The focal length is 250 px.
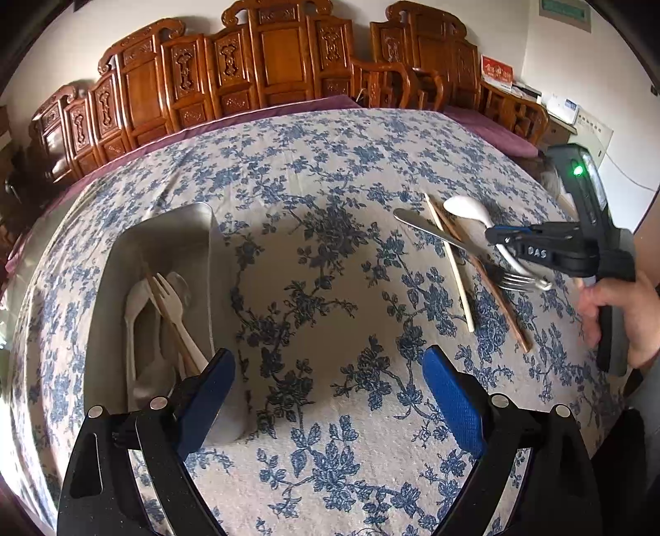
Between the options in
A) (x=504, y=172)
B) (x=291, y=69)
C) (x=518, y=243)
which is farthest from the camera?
(x=291, y=69)

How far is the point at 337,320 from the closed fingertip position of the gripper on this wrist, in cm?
7.2

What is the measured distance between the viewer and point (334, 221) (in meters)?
0.274

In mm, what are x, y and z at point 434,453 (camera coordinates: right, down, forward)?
(73, 121, 136)

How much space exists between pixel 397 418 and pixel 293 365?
8.5 cm

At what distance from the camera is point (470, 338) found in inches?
7.39

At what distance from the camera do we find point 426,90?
69.1cm

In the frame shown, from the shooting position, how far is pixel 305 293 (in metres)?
0.218

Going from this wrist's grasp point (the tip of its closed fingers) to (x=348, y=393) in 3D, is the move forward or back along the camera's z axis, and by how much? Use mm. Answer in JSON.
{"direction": "forward", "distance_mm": 36}

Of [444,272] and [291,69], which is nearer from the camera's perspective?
[444,272]

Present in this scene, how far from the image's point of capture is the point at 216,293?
0.168 meters

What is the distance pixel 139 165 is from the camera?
0.437 m

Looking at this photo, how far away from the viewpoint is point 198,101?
85.2 cm

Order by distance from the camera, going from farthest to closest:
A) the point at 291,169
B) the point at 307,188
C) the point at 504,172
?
1. the point at 504,172
2. the point at 291,169
3. the point at 307,188

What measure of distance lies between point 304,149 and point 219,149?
0.180 meters

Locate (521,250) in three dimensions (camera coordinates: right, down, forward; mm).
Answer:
(166, -26, 172)

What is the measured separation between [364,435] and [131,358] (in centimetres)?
20.3

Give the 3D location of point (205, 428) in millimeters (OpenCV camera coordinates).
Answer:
(-46, 55, 74)

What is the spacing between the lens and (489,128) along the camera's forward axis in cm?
79.8

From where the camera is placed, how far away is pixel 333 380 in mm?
173

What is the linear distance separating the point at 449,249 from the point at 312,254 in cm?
14.1

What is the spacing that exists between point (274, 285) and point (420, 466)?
190mm

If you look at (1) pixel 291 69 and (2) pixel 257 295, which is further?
(1) pixel 291 69

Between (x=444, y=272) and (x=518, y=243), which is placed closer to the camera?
(x=518, y=243)

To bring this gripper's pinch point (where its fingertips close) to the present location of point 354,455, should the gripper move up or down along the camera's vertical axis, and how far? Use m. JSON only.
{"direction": "down", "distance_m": 0.082}

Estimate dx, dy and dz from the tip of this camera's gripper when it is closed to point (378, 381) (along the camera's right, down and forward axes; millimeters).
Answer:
(36, 38, 41)

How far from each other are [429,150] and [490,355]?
14.90 inches
